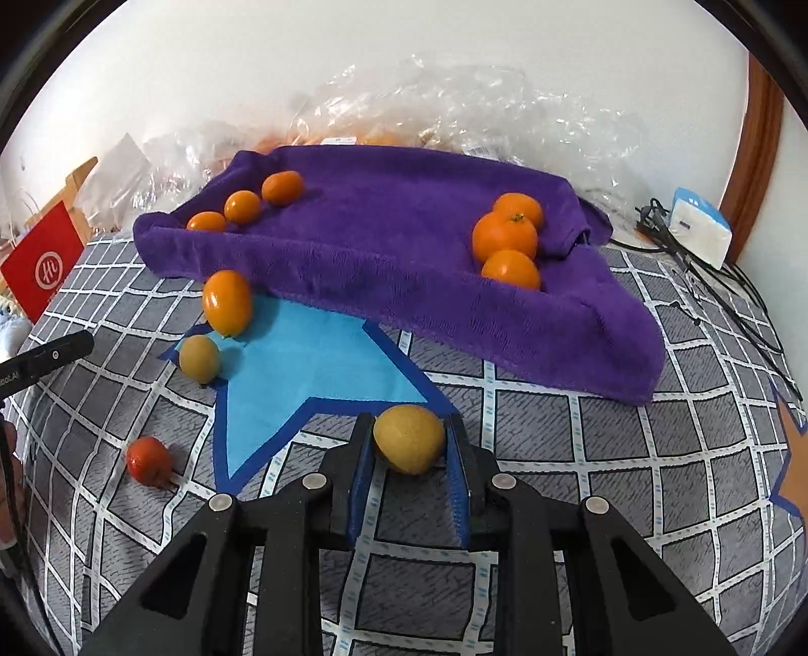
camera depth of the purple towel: 8.1 inches
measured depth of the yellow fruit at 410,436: 4.0 inches
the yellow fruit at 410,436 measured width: 1.0 inches
